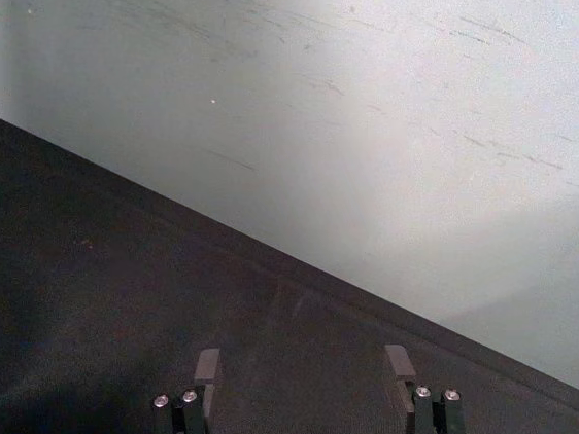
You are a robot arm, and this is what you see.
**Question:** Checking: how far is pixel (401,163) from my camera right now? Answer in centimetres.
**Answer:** 65 cm.

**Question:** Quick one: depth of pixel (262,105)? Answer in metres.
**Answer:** 0.67 m.

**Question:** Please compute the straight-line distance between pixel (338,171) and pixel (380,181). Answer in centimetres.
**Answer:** I get 7 cm.

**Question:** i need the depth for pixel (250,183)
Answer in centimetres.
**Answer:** Maybe 73 cm.

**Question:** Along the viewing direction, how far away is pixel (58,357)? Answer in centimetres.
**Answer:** The camera is 25 cm from pixel (58,357).

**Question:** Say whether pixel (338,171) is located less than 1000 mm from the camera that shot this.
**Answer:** yep

